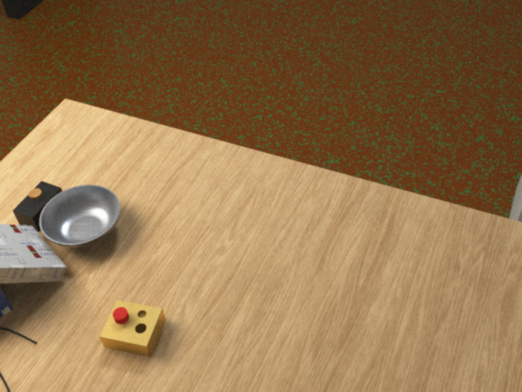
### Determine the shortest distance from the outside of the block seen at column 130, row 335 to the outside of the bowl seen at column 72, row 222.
14 centimetres.

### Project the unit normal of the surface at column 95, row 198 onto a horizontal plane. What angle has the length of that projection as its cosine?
39 degrees.

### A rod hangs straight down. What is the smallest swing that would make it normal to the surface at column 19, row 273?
90 degrees.

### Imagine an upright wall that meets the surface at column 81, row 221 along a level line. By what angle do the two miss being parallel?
90 degrees.

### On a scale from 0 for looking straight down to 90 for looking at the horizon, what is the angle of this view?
43 degrees.

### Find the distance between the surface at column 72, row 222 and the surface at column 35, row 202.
8 centimetres.

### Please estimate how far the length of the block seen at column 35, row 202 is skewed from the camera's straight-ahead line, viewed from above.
29 degrees.

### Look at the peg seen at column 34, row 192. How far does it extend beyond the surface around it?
1 centimetre.

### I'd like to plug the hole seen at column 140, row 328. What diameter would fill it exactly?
2 centimetres.

